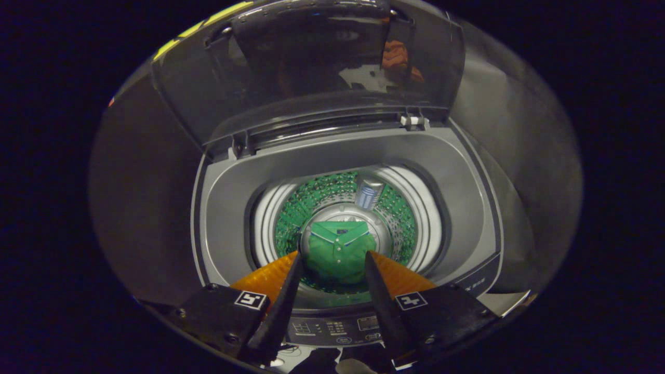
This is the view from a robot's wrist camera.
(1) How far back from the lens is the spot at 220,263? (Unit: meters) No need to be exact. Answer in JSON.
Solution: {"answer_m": 0.14}
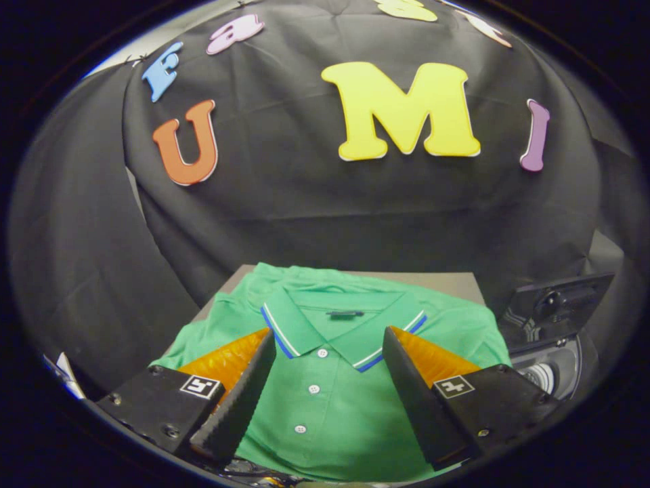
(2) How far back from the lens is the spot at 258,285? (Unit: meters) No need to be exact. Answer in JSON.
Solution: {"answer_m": 0.27}
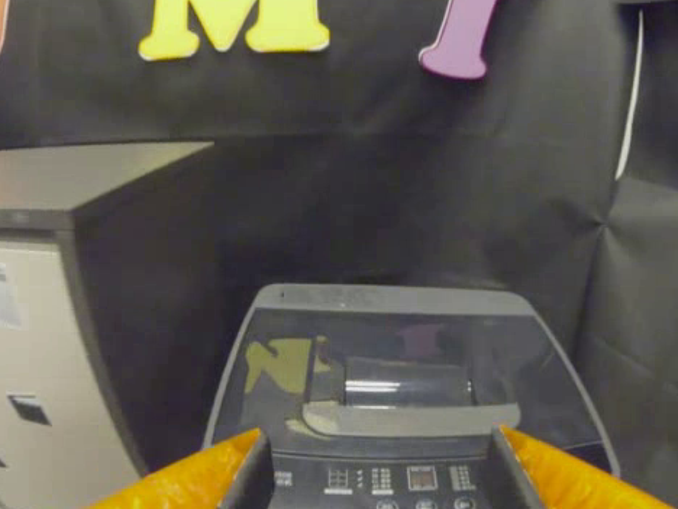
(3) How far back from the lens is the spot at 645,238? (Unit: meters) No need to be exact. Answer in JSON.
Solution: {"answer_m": 0.73}
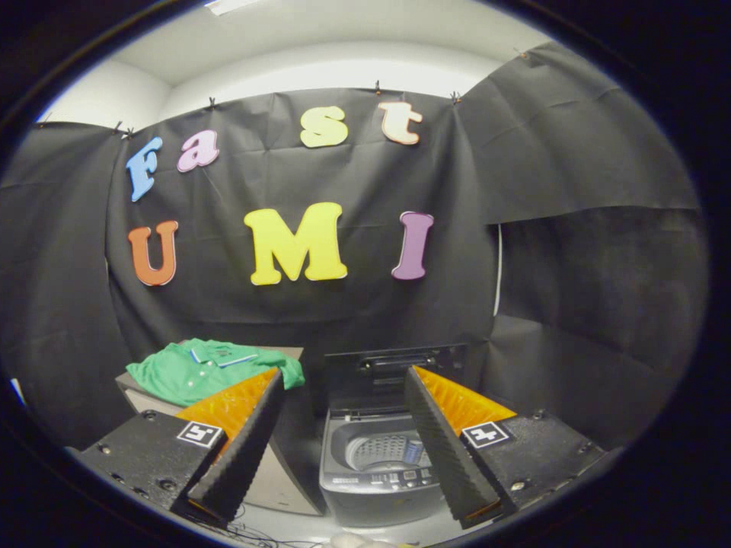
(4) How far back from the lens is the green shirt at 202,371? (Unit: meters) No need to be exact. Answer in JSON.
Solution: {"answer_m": 0.37}
